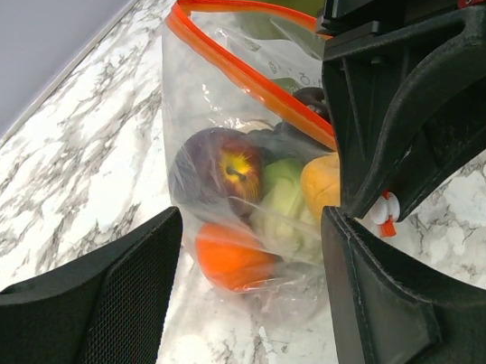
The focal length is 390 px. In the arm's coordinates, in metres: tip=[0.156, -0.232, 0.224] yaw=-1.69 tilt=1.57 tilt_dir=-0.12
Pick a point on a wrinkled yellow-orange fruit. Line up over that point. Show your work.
Wrinkled yellow-orange fruit: pixel (323, 166)
Spot straight below the gripper: (337, 355)
Gap right in the image ≈ 0.023 m (measured parallel to the ground, though from here the point appears left of the landing spot)
Gap up in the image ≈ 0.066 m
Image right, in the arm's axes = (cos(yaw), sin(yaw)) = (cos(-1.69), sin(-1.69)) = (-0.119, -0.993)
Image up, in the arm's axes = (-sin(yaw), cos(yaw)) = (0.993, -0.119)
Move = gap right * image right + gap up * image up = 0.023 * (-0.119, -0.993) + 0.066 * (0.993, -0.119) = (0.063, -0.031) m
New position = tip + move = (0.156, -0.232) + (0.063, -0.031) = (0.219, -0.263) m
Distance to move = sqrt(0.063^2 + (-0.031)^2) = 0.070 m
Lined up to begin with (within 0.02 m)? 0.070 >= 0.02, so no
